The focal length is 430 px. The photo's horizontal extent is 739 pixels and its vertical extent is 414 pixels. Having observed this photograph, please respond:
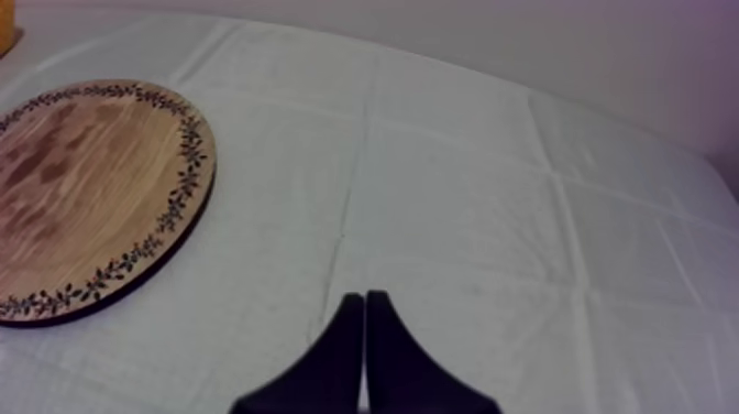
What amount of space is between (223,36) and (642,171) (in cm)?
62.8

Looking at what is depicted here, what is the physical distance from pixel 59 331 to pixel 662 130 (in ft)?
2.815

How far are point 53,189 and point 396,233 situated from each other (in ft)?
1.022

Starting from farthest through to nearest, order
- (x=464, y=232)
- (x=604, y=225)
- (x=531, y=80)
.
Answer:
(x=531, y=80) > (x=604, y=225) > (x=464, y=232)

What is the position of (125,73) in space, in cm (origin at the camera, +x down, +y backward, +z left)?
(-16.4, -43.2, 31.0)

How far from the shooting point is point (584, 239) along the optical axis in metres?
0.409

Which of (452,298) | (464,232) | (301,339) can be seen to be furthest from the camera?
(464,232)

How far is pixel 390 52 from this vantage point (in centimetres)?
58.5

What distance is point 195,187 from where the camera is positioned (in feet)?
1.074

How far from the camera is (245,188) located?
354 millimetres

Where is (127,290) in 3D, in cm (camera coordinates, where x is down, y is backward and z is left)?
(5.7, -25.6, 17.7)

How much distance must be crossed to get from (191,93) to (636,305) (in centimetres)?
51.9

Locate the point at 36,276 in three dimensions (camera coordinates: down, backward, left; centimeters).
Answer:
(5.0, -23.7, 25.4)

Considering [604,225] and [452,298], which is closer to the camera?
[452,298]

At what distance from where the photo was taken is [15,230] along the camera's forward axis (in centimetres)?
25.7

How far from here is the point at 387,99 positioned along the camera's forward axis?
19.67 inches

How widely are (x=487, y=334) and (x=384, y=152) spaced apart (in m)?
0.207

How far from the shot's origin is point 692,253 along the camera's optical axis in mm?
443

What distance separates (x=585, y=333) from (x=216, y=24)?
1.976 feet

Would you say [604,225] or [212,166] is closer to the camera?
[212,166]

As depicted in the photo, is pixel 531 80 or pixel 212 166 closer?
pixel 212 166

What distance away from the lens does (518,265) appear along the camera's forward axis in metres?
0.366

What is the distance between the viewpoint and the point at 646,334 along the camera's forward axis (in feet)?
1.116
